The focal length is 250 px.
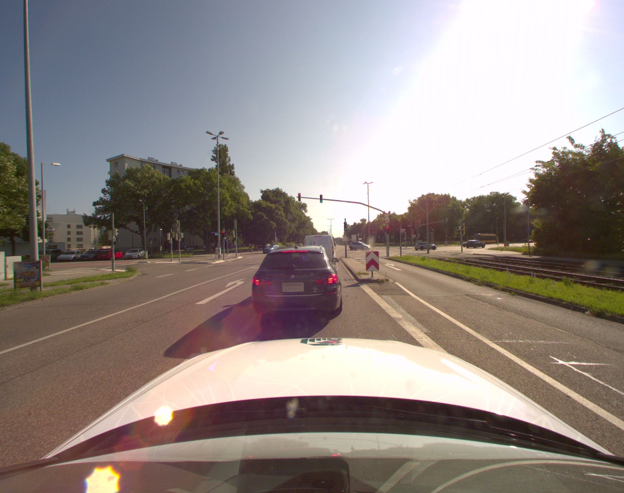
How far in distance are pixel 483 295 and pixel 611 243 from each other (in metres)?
24.1

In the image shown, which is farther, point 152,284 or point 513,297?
point 152,284

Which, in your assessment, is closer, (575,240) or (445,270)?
(445,270)

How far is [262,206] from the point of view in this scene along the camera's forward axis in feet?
190

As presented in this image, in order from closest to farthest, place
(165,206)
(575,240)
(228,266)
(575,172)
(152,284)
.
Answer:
(152,284) < (228,266) < (575,172) < (575,240) < (165,206)

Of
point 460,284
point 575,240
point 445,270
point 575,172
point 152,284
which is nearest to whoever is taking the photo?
point 460,284

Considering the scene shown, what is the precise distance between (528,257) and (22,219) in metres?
45.7

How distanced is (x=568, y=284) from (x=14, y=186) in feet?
124

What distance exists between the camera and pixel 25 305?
25.6ft

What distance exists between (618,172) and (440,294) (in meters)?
22.8

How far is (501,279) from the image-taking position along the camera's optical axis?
8998 millimetres

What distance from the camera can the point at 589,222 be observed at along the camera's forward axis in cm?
2139

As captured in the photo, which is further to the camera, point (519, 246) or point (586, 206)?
point (519, 246)

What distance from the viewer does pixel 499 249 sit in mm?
35191

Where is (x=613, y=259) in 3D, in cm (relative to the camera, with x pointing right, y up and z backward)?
(2299, -93, -1891)

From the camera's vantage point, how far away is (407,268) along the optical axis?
46.1 feet

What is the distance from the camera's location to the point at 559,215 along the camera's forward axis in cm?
2471

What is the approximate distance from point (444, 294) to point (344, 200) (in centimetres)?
2035

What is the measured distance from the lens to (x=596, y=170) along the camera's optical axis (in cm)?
1919

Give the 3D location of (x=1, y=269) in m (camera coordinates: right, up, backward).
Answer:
(-17.96, -1.32, -15.09)

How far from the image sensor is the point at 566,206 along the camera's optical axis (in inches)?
906

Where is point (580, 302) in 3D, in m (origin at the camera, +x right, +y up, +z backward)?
(6.20, -1.26, -5.75)

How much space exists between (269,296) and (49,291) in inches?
379
